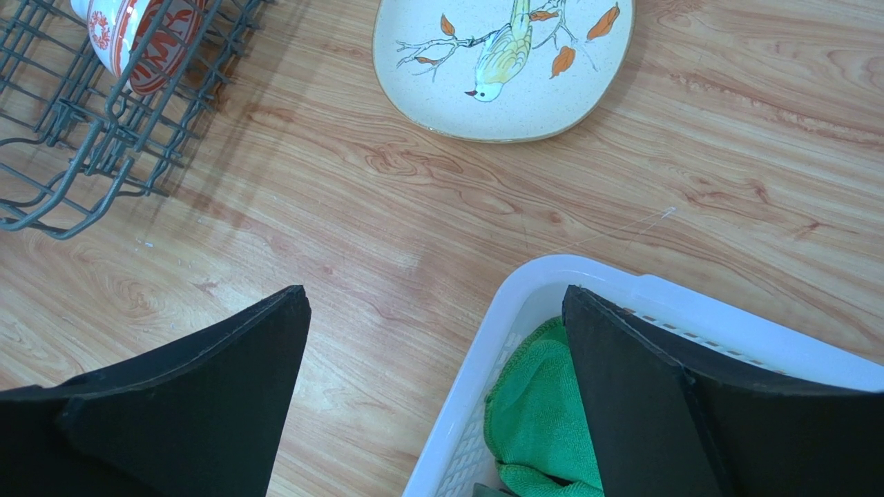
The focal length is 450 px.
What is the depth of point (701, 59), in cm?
33.3
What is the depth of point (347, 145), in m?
0.377
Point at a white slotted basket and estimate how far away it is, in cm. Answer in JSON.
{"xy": [550, 285], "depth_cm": 22.8}
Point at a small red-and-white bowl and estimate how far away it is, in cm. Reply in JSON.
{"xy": [135, 41], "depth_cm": 31.5}
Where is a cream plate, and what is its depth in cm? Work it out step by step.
Position in the image: (504, 62)
Opposite edges: (376, 70), (617, 70)
Apparent size = 617 - 376 = 241 px
Physical size ≈ 18.3 cm
Depth = focal length × physical size / apparent size = 450 × 18.3 / 241 = 34.2 cm
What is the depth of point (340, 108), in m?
0.385
